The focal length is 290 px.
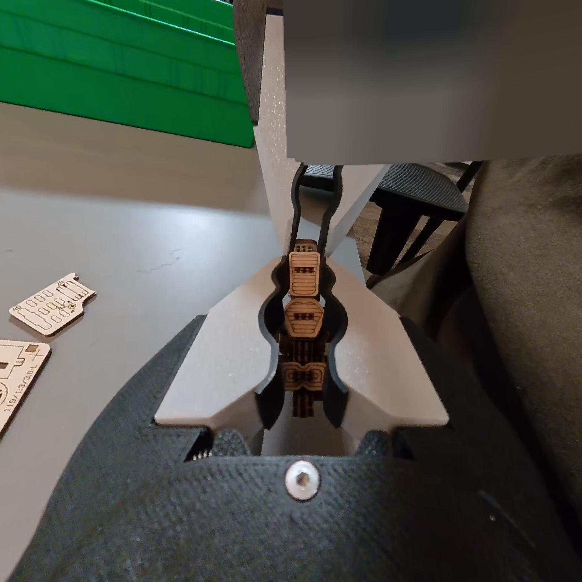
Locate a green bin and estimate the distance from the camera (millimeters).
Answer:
(94, 54), 268 millimeters

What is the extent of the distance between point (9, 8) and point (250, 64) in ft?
0.89

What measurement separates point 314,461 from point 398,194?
1.056ft

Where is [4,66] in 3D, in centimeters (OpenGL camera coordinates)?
(-25.5, 20.2, -26.9)

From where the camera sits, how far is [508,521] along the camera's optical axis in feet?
0.15

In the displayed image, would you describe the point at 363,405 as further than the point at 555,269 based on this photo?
No

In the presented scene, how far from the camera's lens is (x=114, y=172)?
0.27 metres

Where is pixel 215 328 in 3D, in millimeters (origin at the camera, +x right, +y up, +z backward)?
(-23, -11, -90)

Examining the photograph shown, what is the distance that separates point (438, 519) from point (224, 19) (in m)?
0.56

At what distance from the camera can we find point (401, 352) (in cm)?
7.9

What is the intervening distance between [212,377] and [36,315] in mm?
156

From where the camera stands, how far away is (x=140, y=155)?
29.7 cm

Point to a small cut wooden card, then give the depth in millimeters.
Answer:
[52, 307], 176 millimeters

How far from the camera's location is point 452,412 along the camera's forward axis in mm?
64

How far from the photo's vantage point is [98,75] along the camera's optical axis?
282 mm

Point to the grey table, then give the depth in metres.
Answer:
(150, 239), 0.230 metres

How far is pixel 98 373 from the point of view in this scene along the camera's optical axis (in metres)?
0.16

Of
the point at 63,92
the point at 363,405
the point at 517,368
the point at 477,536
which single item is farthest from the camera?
the point at 63,92

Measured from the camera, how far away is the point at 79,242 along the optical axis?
212 millimetres

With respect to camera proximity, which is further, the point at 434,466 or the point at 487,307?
the point at 487,307
